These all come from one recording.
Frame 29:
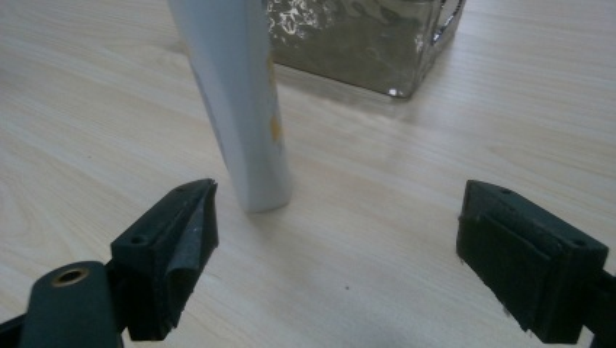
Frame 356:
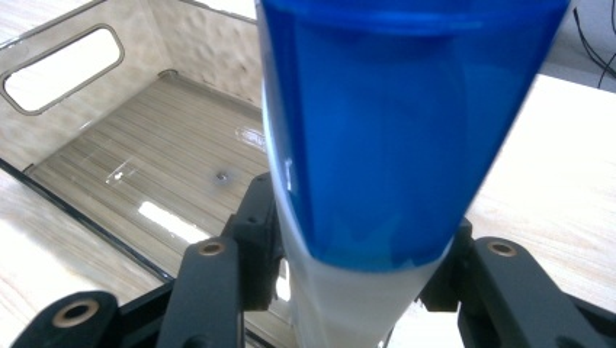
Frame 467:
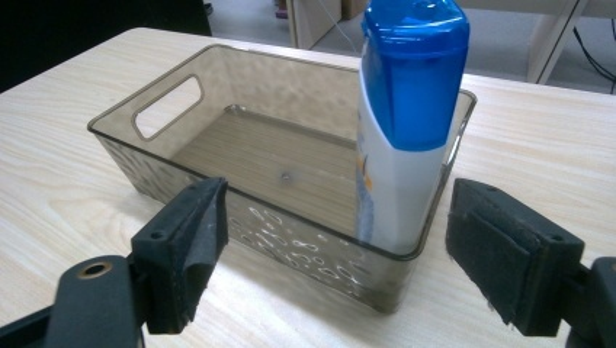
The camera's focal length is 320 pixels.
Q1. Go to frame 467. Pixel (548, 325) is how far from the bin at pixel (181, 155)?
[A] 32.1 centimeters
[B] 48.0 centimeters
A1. [A]

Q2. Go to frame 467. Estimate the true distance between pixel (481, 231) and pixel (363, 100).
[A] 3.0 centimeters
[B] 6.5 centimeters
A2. [B]

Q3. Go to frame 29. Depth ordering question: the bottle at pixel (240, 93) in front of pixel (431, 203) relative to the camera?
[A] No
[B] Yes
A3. [B]

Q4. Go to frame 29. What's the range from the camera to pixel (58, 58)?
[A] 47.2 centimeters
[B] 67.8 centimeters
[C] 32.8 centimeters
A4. [C]

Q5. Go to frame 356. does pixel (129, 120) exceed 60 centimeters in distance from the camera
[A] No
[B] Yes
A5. [A]

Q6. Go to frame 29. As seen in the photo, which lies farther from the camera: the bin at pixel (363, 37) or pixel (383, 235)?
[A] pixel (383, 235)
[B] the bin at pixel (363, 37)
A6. [B]

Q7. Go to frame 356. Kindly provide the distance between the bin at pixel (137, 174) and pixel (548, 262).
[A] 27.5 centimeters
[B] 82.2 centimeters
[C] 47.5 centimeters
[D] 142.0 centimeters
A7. [A]

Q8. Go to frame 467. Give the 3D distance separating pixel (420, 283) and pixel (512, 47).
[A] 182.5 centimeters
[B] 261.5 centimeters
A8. [A]

